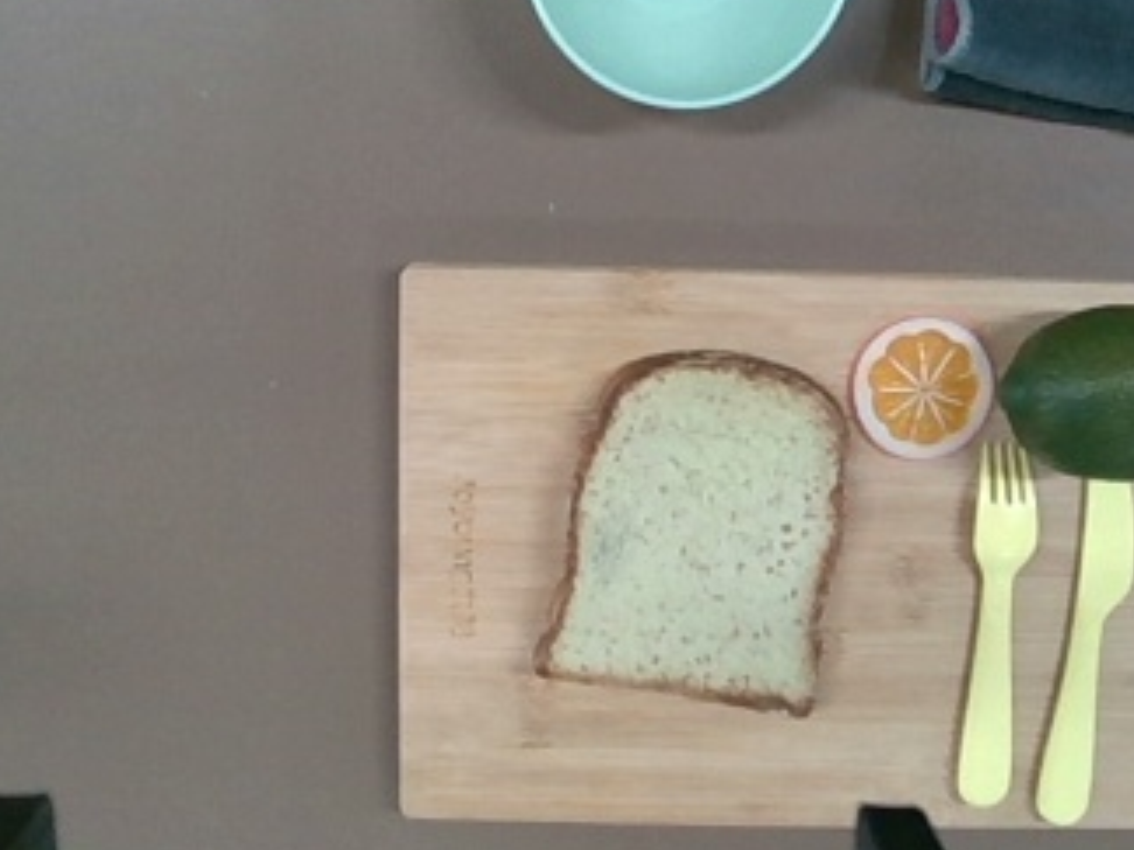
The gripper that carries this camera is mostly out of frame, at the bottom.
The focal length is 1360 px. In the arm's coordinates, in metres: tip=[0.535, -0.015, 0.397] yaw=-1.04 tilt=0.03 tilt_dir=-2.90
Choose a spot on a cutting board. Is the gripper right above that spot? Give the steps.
Cutting board: pixel (516, 355)
Spot straight below the gripper: (529, 356)
Error right in the image ~ -0.005 m
Error up in the image ~ 0.001 m
Image right, in the arm's axes = (cos(yaw), sin(yaw)) = (cos(-1.04), sin(-1.04)) = (0.506, -0.862)
Image up, in the arm's axes = (-sin(yaw), cos(yaw)) = (0.862, 0.506)
Move = error right * image right + error up * image up = -0.005 * (0.506, -0.862) + 0.001 * (0.862, 0.506) = (-0.002, 0.005) m
New position = tip + move = (0.535, -0.015) + (-0.002, 0.005) = (0.533, -0.010) m
Distance to move = sqrt((-0.002)**2 + 0.005**2) = 0.005 m
Lined up (within 0.02 m)? 0.005 < 0.02, so yes
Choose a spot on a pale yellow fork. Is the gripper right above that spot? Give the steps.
Pale yellow fork: pixel (1006, 540)
Spot straight below the gripper: (529, 356)
Error right in the image ~ 0.193 m
Error up in the image ~ -0.078 m
Image right, in the arm's axes = (cos(yaw), sin(yaw)) = (cos(-1.04), sin(-1.04)) = (0.506, -0.862)
Image up, in the arm's axes = (-sin(yaw), cos(yaw)) = (0.862, 0.506)
Move = error right * image right + error up * image up = 0.193 * (0.506, -0.862) + (-0.078) * (0.862, 0.506) = (0.030, -0.206) m
New position = tip + move = (0.535, -0.015) + (0.030, -0.206) = (0.565, -0.221) m
Distance to move = sqrt(0.030**2 + (-0.206)**2) = 0.208 m
Lined up (within 0.02 m)? 0.208 >= 0.02, so no
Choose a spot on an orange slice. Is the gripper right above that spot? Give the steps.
Orange slice: pixel (925, 372)
Spot straight below the gripper: (529, 356)
Error right in the image ~ 0.159 m
Error up in the image ~ -0.008 m
Image right, in the arm's axes = (cos(yaw), sin(yaw)) = (cos(-1.04), sin(-1.04)) = (0.506, -0.862)
Image up, in the arm's axes = (-sin(yaw), cos(yaw)) = (0.862, 0.506)
Move = error right * image right + error up * image up = 0.159 * (0.506, -0.862) + (-0.008) * (0.862, 0.506) = (0.074, -0.141) m
New position = tip + move = (0.535, -0.015) + (0.074, -0.141) = (0.609, -0.156) m
Distance to move = sqrt(0.074**2 + (-0.141)**2) = 0.159 m
Lined up (within 0.02 m)? 0.159 >= 0.02, so no
